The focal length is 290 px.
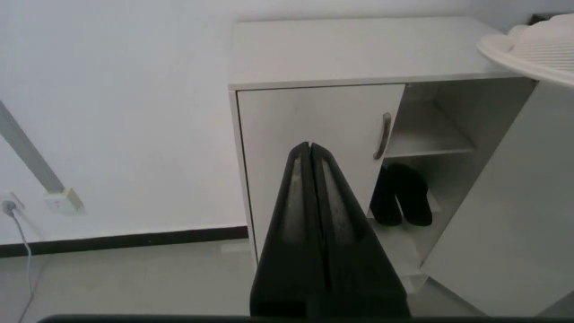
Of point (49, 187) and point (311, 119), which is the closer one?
point (311, 119)

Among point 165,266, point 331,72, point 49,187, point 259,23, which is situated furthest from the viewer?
point 165,266

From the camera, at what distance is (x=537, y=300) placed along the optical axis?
0.625m

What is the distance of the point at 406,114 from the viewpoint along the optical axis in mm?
673

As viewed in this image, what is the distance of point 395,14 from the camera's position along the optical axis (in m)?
0.590

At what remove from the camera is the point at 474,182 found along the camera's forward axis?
1.895 feet

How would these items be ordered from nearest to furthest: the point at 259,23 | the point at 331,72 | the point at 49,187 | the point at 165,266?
1. the point at 331,72
2. the point at 259,23
3. the point at 49,187
4. the point at 165,266

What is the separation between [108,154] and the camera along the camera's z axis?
0.741 metres

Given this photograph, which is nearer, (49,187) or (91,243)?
(49,187)

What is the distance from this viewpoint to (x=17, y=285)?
35.84 inches

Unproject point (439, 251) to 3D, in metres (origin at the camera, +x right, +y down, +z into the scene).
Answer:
(0.387, 0.217, 0.730)

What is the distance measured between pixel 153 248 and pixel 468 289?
940 millimetres

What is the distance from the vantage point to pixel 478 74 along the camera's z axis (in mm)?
404

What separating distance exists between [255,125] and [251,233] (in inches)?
9.79

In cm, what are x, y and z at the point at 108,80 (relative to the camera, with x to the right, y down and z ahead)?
(-37.3, -17.9, 62.2)

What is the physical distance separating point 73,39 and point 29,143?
308 millimetres

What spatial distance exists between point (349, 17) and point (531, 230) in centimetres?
54.2

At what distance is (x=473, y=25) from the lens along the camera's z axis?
56.1 cm

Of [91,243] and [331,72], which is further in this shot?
[91,243]

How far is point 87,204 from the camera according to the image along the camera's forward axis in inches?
33.22

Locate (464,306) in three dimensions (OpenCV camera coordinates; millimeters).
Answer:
(544, 428, 879)

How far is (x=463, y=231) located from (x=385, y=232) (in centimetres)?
26.0

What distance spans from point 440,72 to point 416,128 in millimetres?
234
